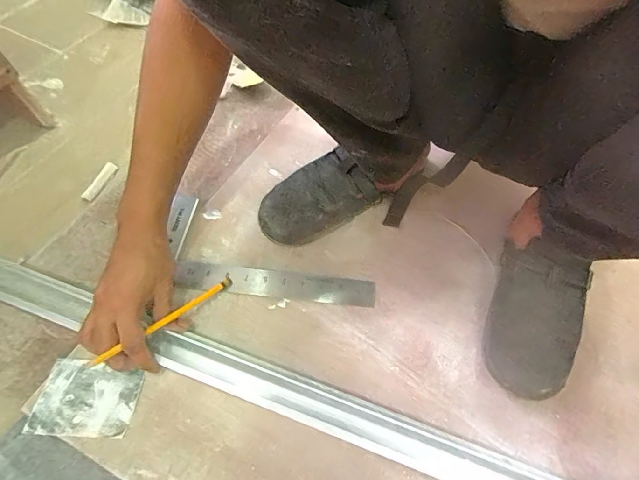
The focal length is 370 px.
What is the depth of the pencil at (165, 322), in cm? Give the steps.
Opposite edges: (90, 366), (231, 279)
Real size across the view ≈ 19.4 cm
Size in the image = √((231 − 90)² + (366 − 279)²) = 166 px
Depth = focal length × real size / size in the image = 370 × 19.4 / 166 = 43.2 cm
